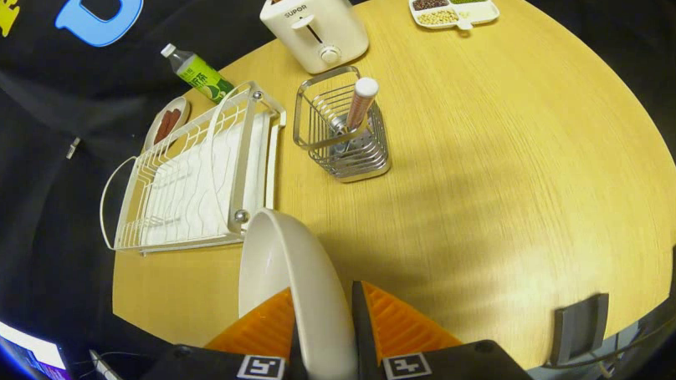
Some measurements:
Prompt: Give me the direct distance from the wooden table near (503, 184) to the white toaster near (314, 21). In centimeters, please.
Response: As the crow flies, the wooden table near (503, 184) to the white toaster near (314, 21) is 35 centimeters.

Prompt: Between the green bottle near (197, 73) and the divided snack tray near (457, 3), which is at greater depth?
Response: Between the green bottle near (197, 73) and the divided snack tray near (457, 3), the more distant from the lens is the green bottle.

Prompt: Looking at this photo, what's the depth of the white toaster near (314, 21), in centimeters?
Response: The estimated depth of the white toaster near (314, 21) from the camera is 32 centimeters.

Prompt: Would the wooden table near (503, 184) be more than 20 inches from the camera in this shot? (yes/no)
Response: No

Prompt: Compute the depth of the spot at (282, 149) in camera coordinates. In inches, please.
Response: The spot at (282, 149) sits 16 inches from the camera.

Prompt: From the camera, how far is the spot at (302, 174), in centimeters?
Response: From the viewpoint of this photo, the spot at (302, 174) is 37 centimeters away.

